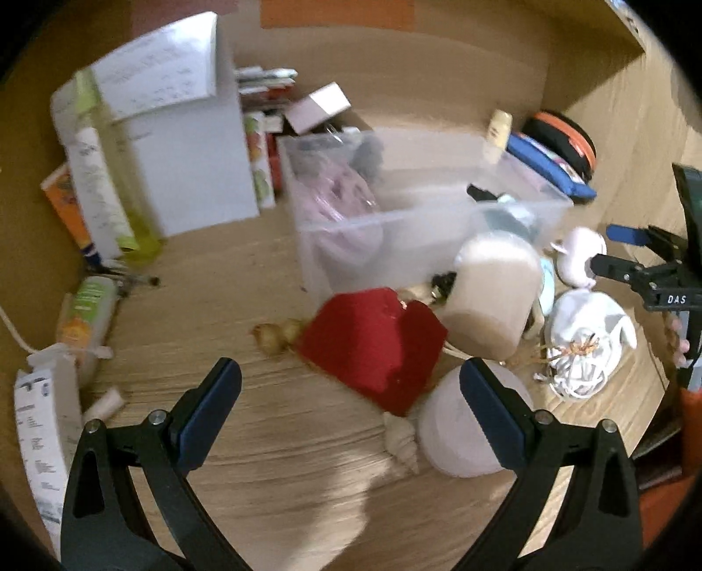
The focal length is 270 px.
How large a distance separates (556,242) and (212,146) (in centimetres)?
39.6

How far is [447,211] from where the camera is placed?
15.2cm

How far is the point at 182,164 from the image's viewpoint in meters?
0.206

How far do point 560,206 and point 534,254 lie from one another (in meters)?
0.095

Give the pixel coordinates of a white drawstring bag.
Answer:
(583,347)

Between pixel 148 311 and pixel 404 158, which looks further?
pixel 404 158

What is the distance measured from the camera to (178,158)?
0.657 feet

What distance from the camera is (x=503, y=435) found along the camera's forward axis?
0.065 m

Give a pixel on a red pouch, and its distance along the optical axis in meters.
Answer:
(372,347), 0.145 meters

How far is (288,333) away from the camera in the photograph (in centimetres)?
16.4

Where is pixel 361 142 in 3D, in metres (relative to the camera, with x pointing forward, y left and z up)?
(0.259, -0.012, 0.150)

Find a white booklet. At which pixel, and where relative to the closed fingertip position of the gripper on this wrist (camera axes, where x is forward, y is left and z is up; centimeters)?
(184, 131), offset (5.3, 15.3, 17.5)

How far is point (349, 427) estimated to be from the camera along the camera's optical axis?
138 mm

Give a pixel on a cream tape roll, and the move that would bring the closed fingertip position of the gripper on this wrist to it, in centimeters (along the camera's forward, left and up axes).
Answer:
[496, 290], offset (0.5, -8.3, 3.1)

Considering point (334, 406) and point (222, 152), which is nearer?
point (334, 406)

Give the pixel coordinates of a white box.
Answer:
[40, 434]

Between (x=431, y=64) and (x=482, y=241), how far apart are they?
33.2 centimetres

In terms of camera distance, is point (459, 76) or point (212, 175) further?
point (459, 76)

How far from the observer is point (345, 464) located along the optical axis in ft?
0.404

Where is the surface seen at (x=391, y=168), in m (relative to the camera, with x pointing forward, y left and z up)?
(0.297, -0.048, 0.136)

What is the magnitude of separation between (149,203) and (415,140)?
30.1 cm

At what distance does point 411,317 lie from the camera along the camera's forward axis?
14.3cm

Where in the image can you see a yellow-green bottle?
(109, 192)
